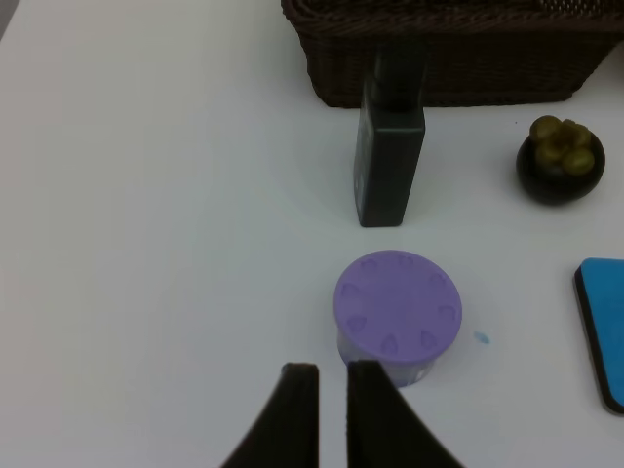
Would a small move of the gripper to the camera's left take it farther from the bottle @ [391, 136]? yes
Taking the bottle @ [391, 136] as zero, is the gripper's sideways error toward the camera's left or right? left
